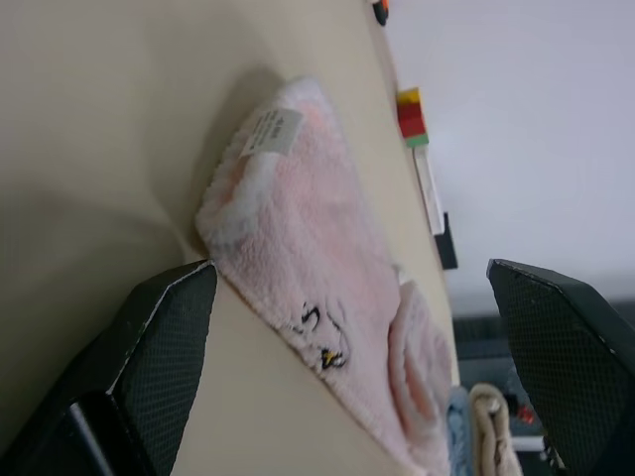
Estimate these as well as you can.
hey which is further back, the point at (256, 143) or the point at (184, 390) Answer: the point at (256, 143)
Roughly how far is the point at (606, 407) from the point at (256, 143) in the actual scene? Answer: about 9.9 cm
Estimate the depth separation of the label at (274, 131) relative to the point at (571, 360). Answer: about 4.9 cm
